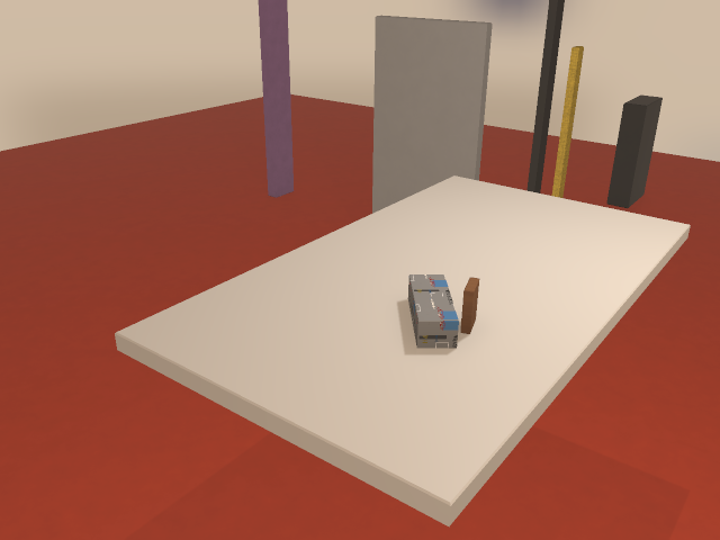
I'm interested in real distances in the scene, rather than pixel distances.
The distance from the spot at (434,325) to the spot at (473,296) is 6.8 centimeters.
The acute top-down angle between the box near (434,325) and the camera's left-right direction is 89°.
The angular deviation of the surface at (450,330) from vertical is 0°.
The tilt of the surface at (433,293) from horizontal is 0°.
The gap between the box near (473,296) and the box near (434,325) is 1.1 centimeters.
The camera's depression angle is 25°.
